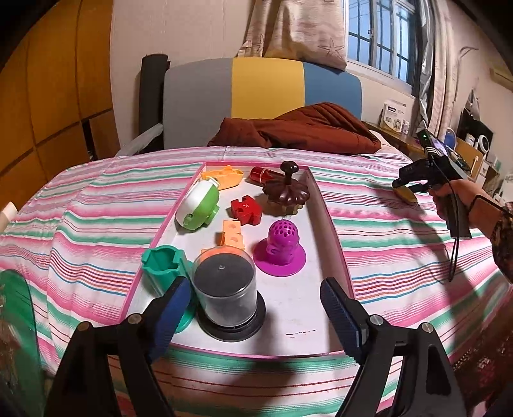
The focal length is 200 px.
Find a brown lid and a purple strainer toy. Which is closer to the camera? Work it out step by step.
Brown lid: at (285, 191), depth ~ 24.5 cm
Purple strainer toy: at (280, 255), depth ~ 18.8 cm
Depths: 18.8 < 24.5
Closer to the camera: purple strainer toy
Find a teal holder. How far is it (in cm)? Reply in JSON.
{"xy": [166, 262], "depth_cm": 14.8}
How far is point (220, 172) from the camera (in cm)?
31.2
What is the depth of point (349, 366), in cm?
11.8
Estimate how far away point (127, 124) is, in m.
1.06
